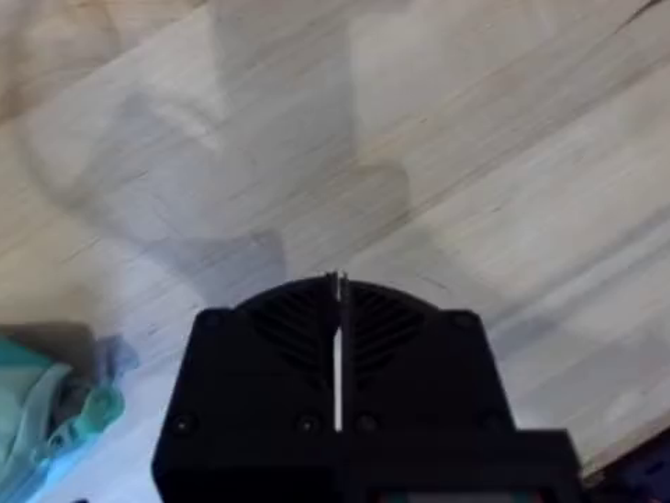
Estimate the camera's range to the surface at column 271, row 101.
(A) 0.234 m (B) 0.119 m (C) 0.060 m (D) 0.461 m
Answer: (A)
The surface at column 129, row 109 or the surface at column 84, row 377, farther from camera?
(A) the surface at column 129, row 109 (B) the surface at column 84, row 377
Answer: (B)
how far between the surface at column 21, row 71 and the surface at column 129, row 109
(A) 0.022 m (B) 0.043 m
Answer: (B)
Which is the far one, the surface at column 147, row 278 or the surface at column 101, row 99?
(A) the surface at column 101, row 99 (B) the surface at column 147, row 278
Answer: (B)
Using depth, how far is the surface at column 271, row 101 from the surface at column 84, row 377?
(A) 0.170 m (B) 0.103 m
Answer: (A)
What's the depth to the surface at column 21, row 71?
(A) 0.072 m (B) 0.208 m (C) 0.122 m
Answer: (B)
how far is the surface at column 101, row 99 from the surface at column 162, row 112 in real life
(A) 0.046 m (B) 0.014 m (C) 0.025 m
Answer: (C)
